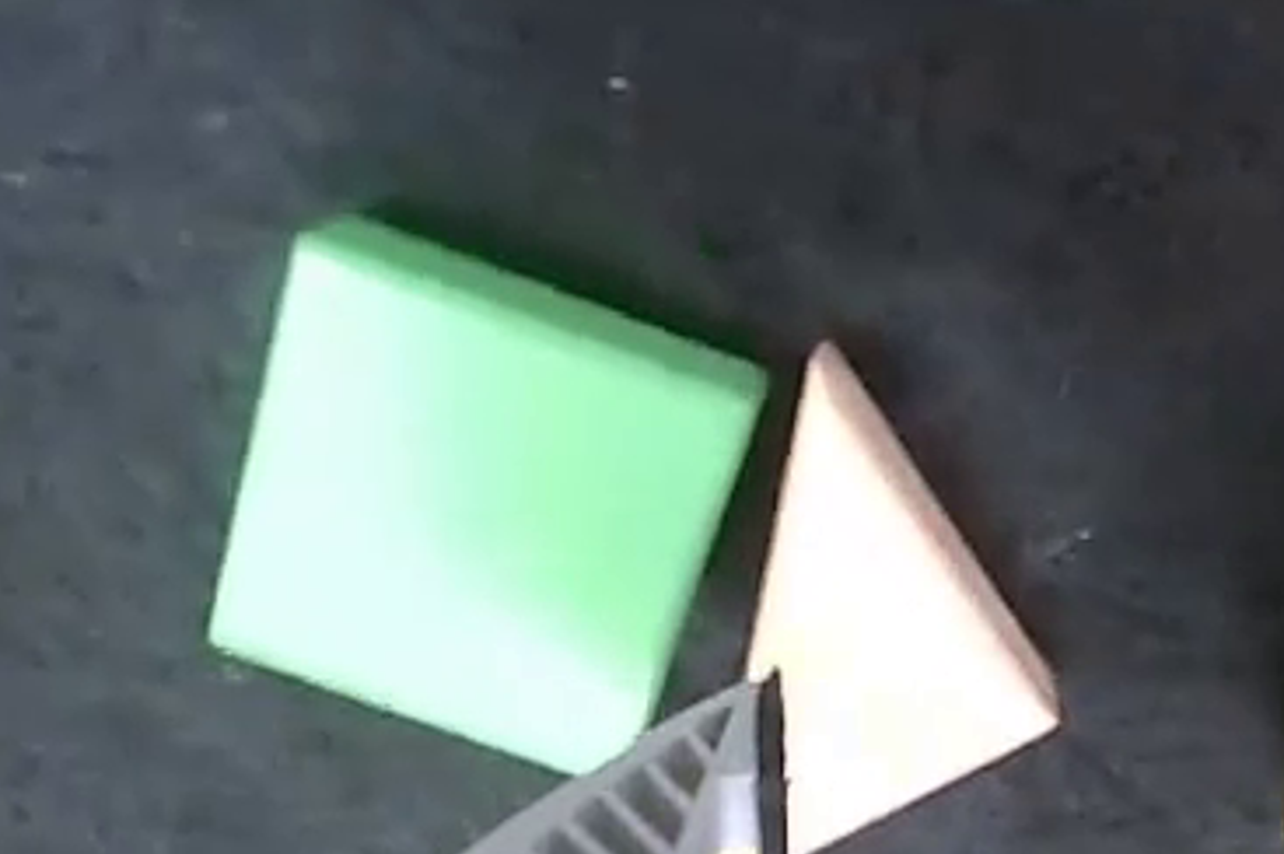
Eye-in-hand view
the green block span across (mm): 34
